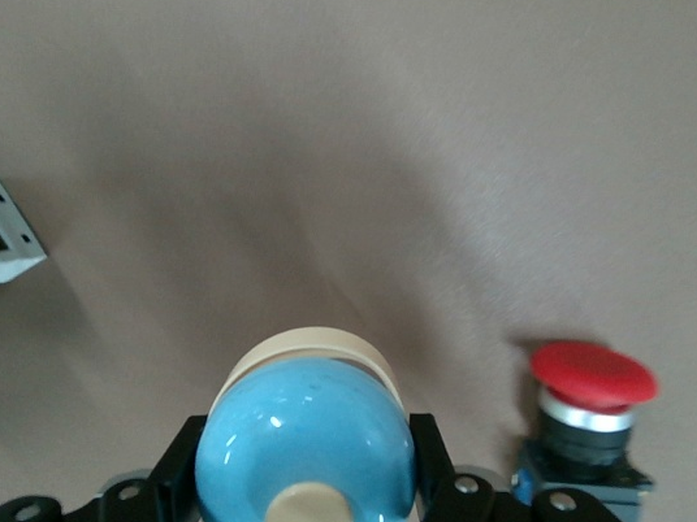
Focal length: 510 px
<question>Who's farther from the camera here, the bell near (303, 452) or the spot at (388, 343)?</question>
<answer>the spot at (388, 343)</answer>
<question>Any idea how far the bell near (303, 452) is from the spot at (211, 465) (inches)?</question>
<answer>1.0 inches</answer>
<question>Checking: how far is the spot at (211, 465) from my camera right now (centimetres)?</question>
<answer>12.2 centimetres</answer>
